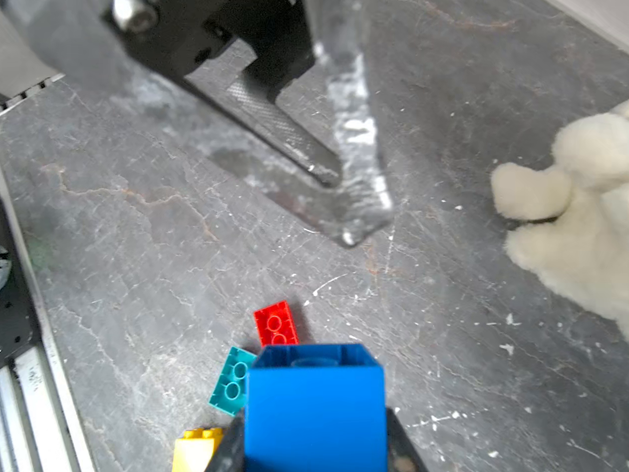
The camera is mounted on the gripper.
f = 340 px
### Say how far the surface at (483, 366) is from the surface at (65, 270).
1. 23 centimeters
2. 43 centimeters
2. 43 centimeters

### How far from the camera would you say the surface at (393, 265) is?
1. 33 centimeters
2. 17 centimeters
1. 33 centimeters

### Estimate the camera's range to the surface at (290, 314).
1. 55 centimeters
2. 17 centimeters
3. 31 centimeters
3. 31 centimeters

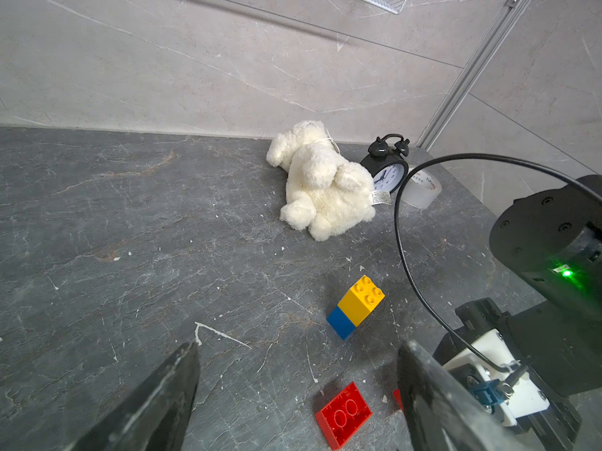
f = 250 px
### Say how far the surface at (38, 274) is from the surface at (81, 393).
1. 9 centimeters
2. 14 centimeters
2. 14 centimeters

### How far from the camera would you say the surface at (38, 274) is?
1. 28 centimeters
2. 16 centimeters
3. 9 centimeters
1. 28 centimeters

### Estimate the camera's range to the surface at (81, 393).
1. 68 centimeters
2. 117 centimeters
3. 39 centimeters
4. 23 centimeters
4. 23 centimeters

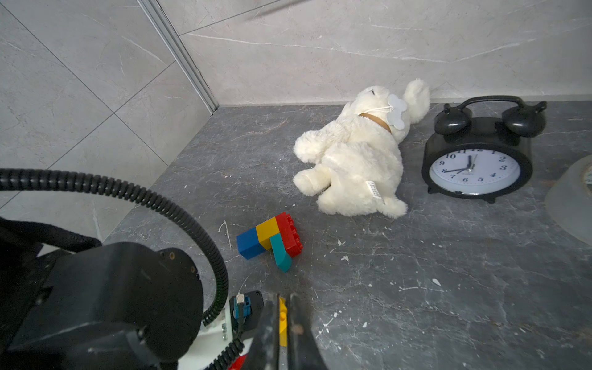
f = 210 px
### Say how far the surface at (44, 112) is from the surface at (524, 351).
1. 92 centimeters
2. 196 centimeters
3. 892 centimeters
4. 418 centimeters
1. 92 centimeters

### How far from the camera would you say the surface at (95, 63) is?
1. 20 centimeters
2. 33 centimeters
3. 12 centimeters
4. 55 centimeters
4. 55 centimeters

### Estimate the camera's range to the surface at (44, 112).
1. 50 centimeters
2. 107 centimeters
1. 50 centimeters

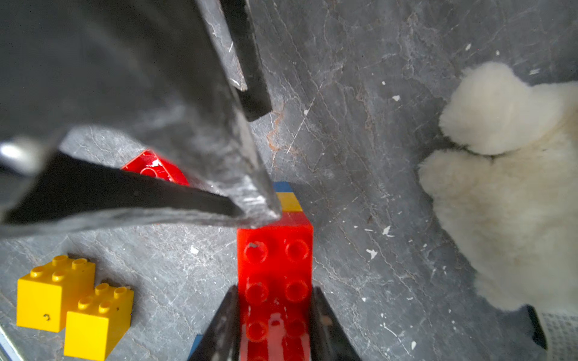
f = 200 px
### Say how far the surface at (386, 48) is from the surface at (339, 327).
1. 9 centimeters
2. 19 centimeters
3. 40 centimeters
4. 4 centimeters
2. 19 centimeters

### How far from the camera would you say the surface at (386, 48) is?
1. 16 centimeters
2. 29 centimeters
1. 16 centimeters

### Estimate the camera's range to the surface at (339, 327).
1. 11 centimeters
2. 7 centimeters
2. 7 centimeters

